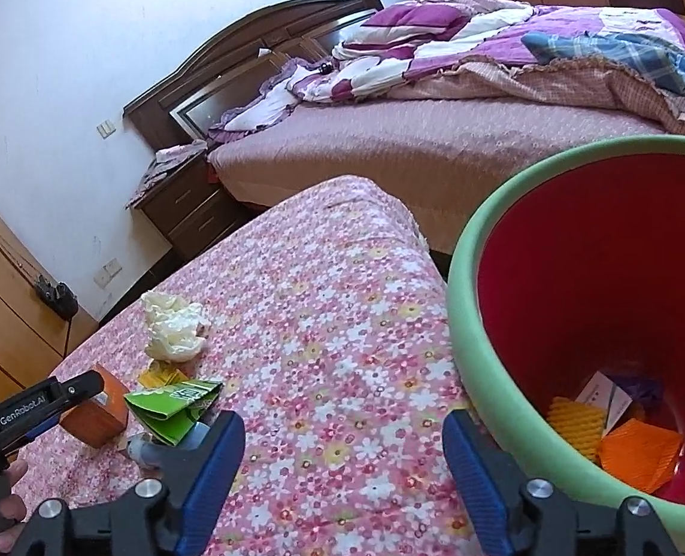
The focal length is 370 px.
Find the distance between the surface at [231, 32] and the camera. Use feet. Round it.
6 ft

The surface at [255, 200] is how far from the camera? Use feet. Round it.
5 ft

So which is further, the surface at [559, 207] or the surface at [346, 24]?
The surface at [346, 24]

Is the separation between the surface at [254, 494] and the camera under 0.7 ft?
Yes

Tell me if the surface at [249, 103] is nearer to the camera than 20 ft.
Yes

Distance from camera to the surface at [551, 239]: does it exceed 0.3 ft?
Yes

